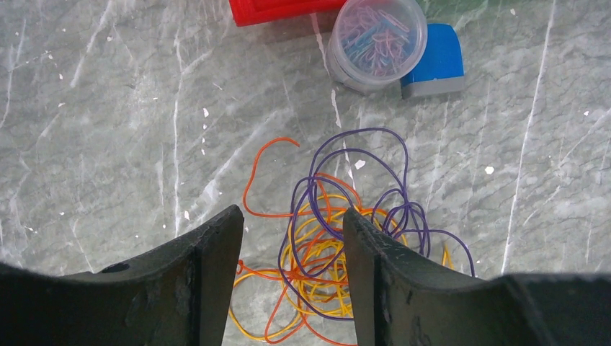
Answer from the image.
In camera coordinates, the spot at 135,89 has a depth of 24 centimeters.
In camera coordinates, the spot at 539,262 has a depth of 27 centimeters.
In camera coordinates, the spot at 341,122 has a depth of 25 centimeters.
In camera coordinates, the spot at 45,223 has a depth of 24 centimeters.
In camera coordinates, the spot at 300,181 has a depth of 23 centimeters.
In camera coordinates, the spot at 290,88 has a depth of 25 centimeters.
